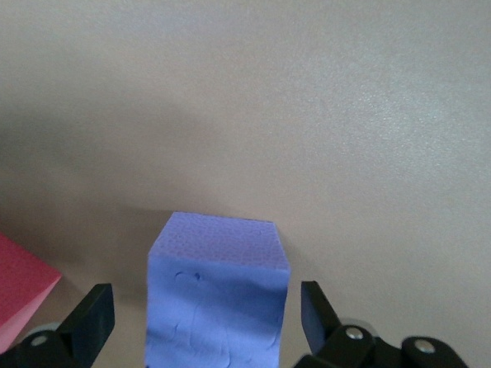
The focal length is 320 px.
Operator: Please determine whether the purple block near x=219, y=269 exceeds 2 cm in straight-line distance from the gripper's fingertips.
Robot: yes
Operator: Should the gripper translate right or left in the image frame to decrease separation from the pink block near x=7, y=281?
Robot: left
